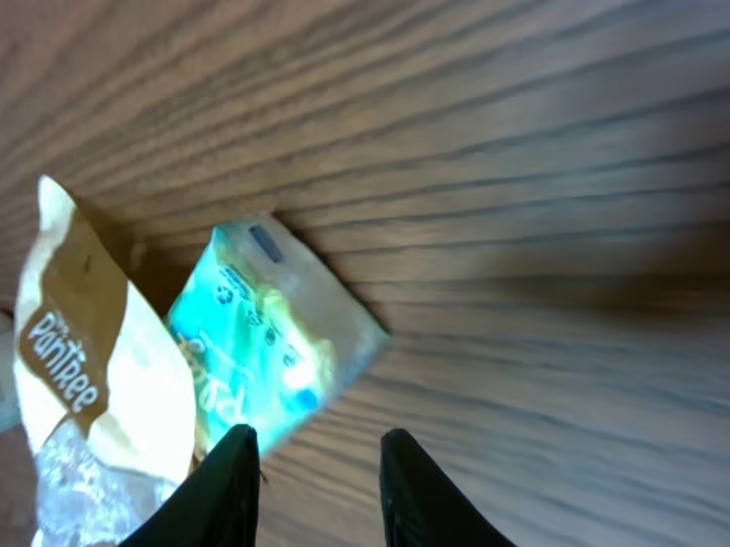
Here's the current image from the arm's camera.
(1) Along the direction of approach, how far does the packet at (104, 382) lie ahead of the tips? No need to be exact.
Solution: 6 centimetres
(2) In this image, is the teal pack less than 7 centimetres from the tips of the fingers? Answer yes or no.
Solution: yes
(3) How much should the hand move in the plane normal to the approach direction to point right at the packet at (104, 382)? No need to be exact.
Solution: 7 centimetres to the left; 3 centimetres down
